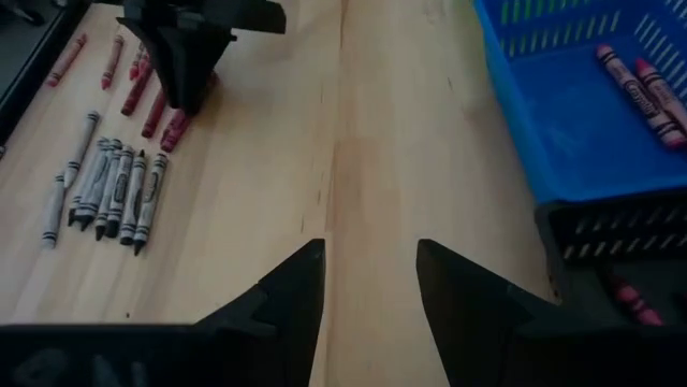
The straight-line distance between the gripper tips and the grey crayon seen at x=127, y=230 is 23.6 cm.
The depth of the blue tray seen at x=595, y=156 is 19.9 cm.
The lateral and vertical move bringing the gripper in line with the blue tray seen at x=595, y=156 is 13.4 cm right and 0.9 cm up.
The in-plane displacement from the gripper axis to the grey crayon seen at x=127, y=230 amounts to 17.9 cm left and 5.9 cm down.
